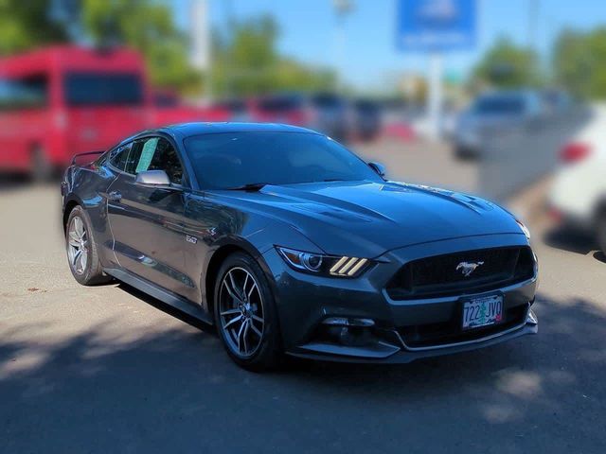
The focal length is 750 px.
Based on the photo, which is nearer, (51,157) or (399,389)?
(399,389)

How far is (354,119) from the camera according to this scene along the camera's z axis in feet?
83.6

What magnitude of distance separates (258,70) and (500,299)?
4371 centimetres

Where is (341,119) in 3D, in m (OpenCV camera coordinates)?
(1.23, -3.46, 24.28)

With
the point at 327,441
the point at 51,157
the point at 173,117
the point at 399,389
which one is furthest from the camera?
the point at 173,117

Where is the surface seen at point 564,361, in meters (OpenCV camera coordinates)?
(1.64, 0.85, 4.73)

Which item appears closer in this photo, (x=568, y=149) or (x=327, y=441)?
(x=327, y=441)

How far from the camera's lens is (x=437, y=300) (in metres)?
4.06

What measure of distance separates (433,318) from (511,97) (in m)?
17.2

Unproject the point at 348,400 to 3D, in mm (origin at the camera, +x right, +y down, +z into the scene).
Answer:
(253, 956, 4148)

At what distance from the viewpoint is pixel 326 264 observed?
4082 mm

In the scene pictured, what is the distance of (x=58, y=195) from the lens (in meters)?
13.8

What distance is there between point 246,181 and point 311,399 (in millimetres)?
1755

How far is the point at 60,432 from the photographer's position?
3.76 metres

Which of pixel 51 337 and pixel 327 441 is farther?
pixel 51 337

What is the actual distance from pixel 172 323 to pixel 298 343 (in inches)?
65.7

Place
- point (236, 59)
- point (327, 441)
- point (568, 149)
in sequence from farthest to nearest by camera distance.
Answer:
point (236, 59), point (568, 149), point (327, 441)

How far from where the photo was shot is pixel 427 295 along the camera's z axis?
13.4ft

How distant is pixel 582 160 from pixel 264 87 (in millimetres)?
39929

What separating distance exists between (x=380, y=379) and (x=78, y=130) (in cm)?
1174

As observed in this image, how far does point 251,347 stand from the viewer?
456 centimetres

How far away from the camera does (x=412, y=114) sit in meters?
40.1

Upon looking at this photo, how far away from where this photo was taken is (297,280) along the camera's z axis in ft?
13.4
